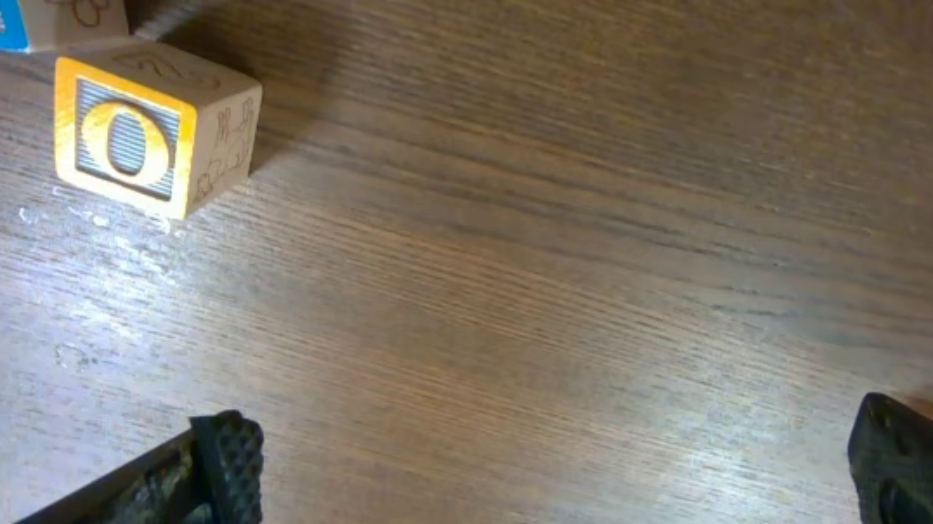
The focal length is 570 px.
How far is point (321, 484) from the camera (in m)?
0.214
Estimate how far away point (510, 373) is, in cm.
18.6
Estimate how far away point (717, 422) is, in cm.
19.1
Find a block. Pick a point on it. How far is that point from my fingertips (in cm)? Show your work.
Where the fingertips would meet: at (533, 440), depth ≈ 9.5 cm
Block: at (158, 110), depth ≈ 12.2 cm
Ahead = object depth − fingertip depth = 12.2 − 9.5 = 2.7 cm
Right of the fingertips ≈ -8.2 cm
Down from the fingertips ≈ -6.2 cm
Total distance = √(ahead² + right² + down²) = √(2.7² + (-8.2)² + (-6.2)²) = 10.6 cm
